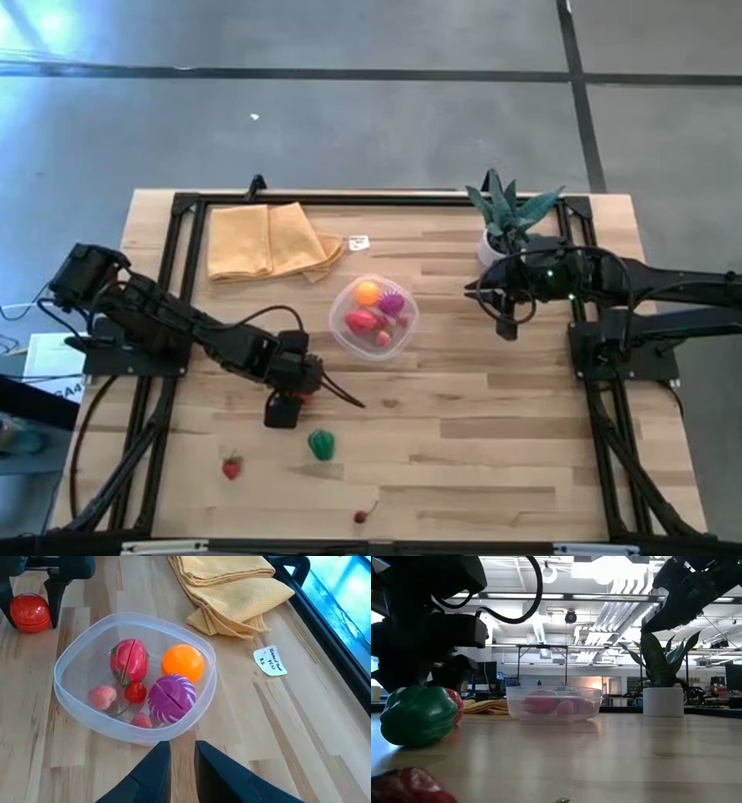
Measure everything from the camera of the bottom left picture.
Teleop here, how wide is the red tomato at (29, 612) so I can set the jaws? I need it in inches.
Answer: 2.1 inches
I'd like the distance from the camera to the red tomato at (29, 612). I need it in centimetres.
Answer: 37.3 centimetres
